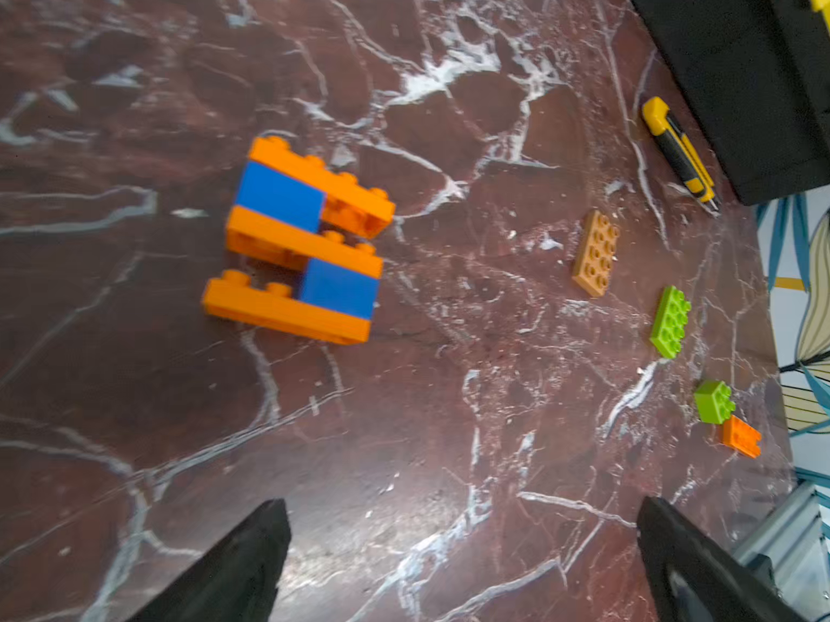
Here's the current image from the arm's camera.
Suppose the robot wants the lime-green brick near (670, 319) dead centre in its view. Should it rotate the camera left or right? right
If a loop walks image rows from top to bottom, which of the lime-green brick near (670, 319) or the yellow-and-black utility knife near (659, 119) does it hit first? the yellow-and-black utility knife
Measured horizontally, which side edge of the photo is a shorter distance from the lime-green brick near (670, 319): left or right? right
